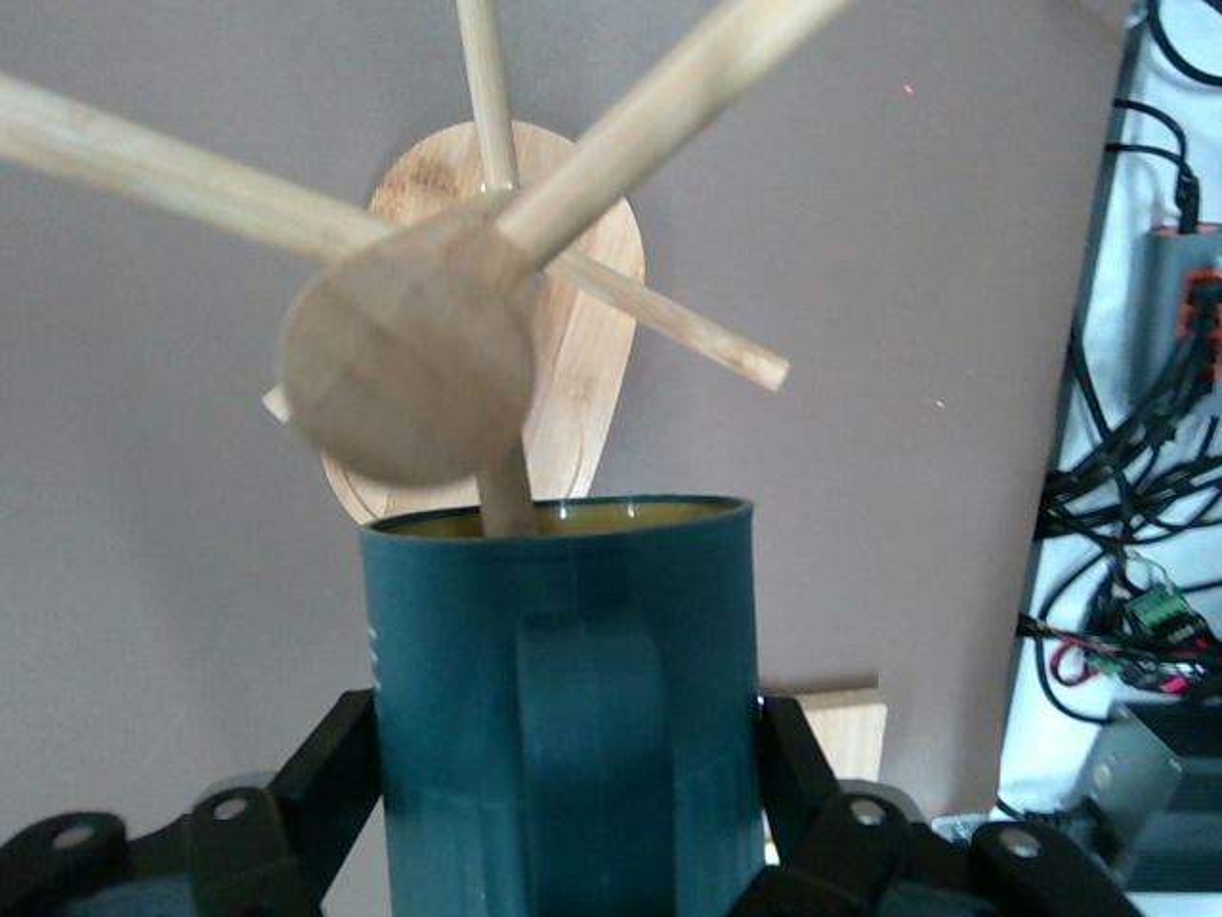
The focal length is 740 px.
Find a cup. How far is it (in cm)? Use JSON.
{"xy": [566, 682], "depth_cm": 10.1}
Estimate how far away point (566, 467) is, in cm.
37.7
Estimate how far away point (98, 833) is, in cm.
10.0
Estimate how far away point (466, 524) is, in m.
0.164
